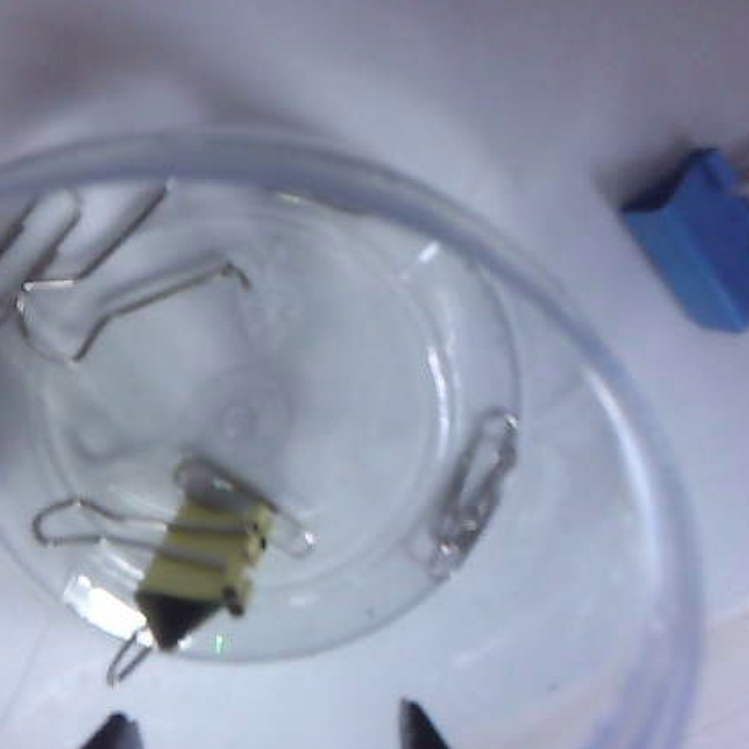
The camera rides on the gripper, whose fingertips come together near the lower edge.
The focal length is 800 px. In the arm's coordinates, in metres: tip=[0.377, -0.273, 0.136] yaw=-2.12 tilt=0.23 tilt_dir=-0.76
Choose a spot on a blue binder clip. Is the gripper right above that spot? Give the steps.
Blue binder clip: pixel (710, 242)
Where the gripper would land: (285, 529)
Offset right in the picture ≈ 0.068 m
Offset up in the picture ≈ 0.054 m
Picture right, in the arm's axes = (cos(yaw), sin(yaw)) = (cos(-2.12), sin(-2.12)) = (-0.522, -0.853)
Picture up, in the arm's axes = (-sin(yaw), cos(yaw)) = (0.853, -0.522)
Move = offset right × picture right + offset up × picture up = 0.068 × (-0.522, -0.853) + 0.054 × (0.853, -0.522) = (0.011, -0.086) m
Target = tip + move = (0.377, -0.273) + (0.011, -0.086) = (0.388, -0.359) m
Length of the move = √(0.011² + (-0.086)²) = 0.087 m
Lined up (within 0.02 m)? 0.087 ≥ 0.02, so no
